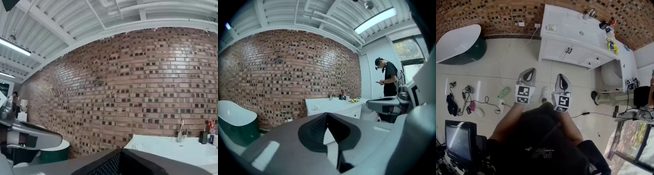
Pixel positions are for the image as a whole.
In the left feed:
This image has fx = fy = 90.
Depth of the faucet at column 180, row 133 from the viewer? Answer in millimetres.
Looks like 586 millimetres.
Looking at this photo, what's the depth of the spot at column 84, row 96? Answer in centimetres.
It's 137.9 centimetres away.
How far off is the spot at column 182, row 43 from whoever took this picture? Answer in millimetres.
961 millimetres from the camera.
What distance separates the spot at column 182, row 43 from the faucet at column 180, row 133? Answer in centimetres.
Estimated: 123.2 centimetres.
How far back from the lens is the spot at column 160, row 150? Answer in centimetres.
Around 48.1 centimetres.
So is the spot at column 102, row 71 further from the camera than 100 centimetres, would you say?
Yes
